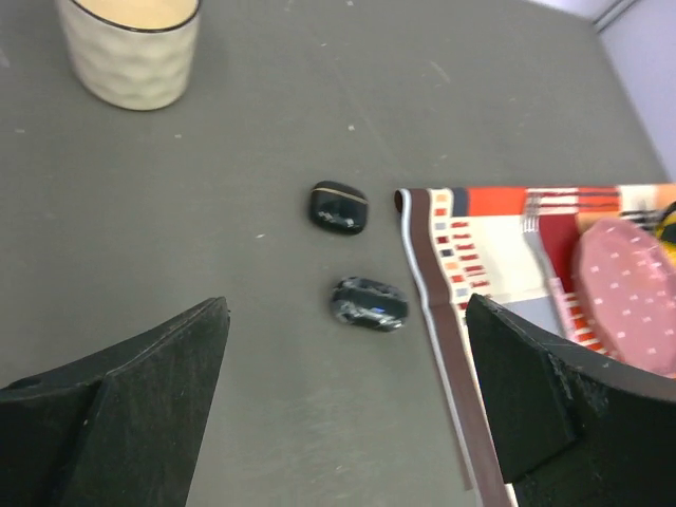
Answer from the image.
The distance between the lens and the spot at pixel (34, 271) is 26.2 cm.
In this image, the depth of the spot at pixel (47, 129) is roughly 29.7 cm.
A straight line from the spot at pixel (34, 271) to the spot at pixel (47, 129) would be 10.9 cm long.
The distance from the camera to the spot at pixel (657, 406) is 5.8 cm.
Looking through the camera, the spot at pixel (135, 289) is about 28.3 cm away.
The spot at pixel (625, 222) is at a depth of 52.2 cm.
